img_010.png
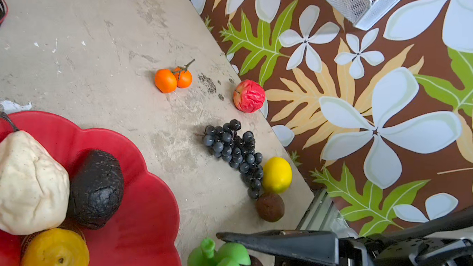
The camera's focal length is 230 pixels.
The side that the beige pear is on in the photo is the left.
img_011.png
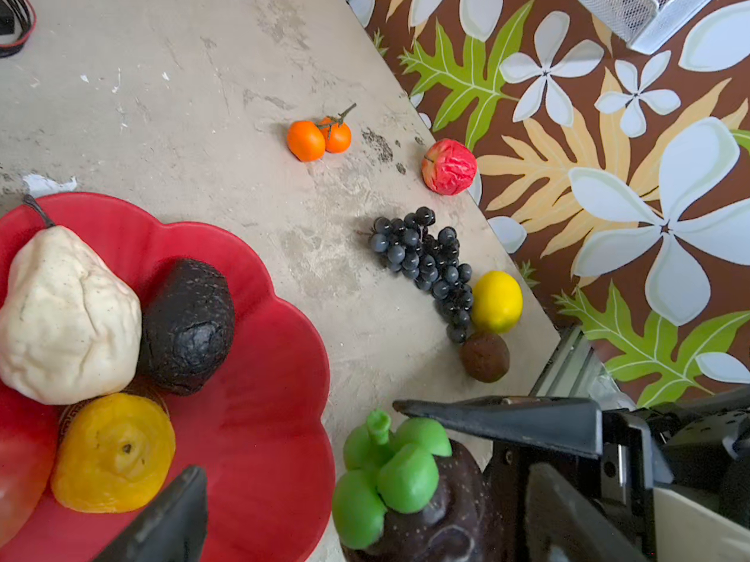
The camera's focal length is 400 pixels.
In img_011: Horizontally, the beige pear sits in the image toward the left.
